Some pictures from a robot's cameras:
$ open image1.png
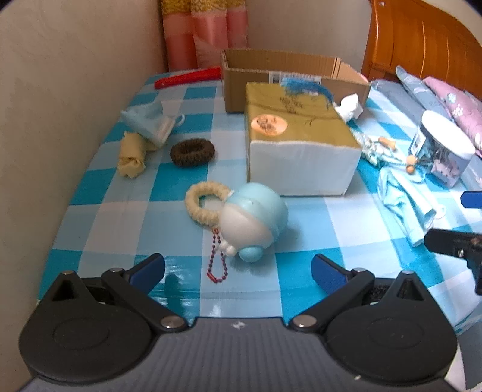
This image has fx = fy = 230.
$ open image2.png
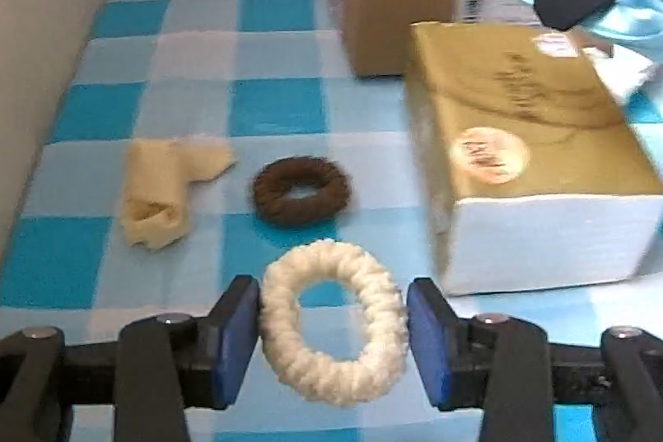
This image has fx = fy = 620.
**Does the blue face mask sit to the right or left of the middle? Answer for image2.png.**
right

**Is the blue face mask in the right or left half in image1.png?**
left

